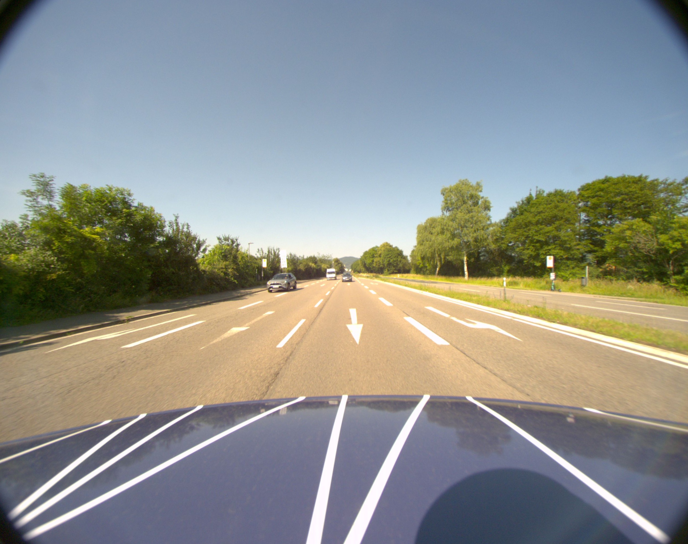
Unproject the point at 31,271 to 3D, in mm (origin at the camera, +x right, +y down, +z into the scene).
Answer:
(-10813, -116, 8327)

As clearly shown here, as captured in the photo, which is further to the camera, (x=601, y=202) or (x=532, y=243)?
(x=532, y=243)

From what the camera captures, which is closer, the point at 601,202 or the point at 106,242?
the point at 106,242

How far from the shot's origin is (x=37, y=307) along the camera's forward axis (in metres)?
8.55

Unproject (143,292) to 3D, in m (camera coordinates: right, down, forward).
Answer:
(-10.82, 0.93, 12.99)

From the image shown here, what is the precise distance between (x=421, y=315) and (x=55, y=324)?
1306 cm

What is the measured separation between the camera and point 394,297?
51.4ft

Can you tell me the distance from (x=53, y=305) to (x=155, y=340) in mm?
6376

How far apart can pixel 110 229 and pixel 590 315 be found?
67.8 ft

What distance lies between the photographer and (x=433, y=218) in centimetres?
5500

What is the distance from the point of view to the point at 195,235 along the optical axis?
18106 millimetres

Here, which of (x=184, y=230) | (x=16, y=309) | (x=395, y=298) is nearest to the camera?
(x=16, y=309)

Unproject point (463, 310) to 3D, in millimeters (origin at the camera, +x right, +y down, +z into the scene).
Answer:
(5002, 1497, 10190)

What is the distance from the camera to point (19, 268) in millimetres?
8246

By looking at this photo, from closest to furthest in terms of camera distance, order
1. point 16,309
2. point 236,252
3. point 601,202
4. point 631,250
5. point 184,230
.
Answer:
point 16,309
point 184,230
point 236,252
point 631,250
point 601,202

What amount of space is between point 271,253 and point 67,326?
1197 inches

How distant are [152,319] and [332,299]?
878 cm

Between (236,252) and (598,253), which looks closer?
(236,252)

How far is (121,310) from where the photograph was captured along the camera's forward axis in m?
11.3

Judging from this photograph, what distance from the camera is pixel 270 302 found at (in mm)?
14834

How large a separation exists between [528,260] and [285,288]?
43455mm

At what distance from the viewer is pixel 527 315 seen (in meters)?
8.16

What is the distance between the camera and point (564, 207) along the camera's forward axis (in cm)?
3187
